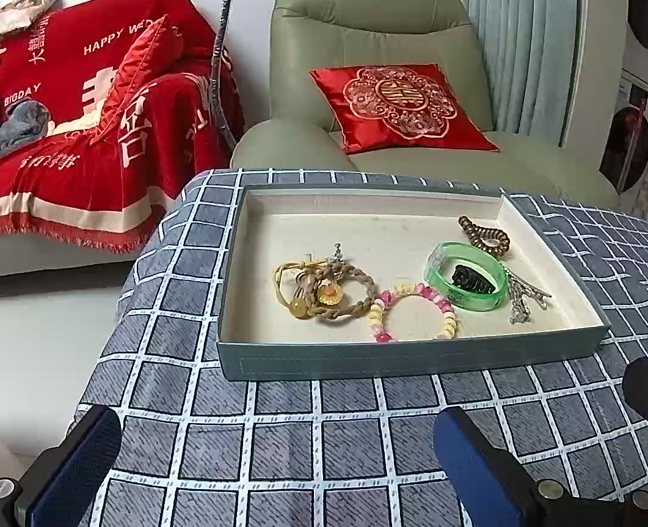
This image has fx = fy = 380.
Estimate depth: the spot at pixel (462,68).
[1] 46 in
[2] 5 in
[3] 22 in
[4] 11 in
1
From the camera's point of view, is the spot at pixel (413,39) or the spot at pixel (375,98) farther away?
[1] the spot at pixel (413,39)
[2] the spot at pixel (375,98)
1
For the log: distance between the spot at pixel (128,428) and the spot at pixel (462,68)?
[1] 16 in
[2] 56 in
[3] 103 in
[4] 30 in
2
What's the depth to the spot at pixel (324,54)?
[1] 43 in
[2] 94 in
1
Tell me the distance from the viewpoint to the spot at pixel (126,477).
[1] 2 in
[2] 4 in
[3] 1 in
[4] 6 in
4
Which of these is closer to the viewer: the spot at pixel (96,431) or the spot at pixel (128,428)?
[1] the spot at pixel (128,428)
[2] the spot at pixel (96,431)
2
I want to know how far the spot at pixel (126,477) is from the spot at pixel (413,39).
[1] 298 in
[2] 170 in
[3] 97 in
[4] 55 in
4
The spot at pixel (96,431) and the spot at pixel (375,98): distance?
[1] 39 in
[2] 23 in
1
